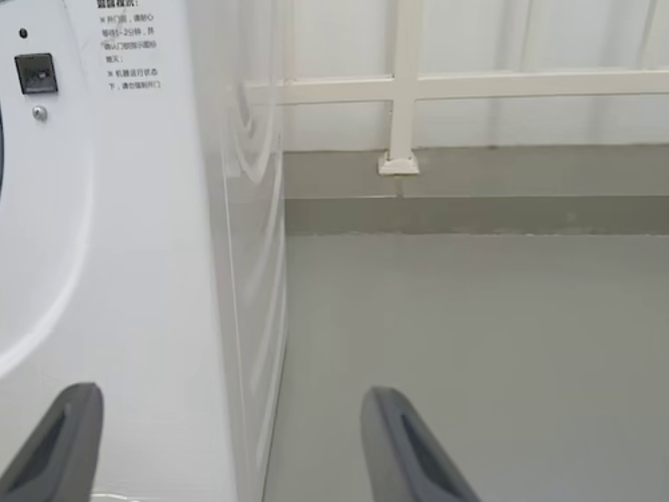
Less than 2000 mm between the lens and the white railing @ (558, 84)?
Yes
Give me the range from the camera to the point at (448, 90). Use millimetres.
~1180 mm
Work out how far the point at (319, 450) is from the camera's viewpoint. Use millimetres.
~713 mm
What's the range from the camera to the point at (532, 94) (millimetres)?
~1190 mm
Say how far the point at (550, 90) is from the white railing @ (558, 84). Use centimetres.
~1.4 cm
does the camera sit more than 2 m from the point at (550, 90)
No
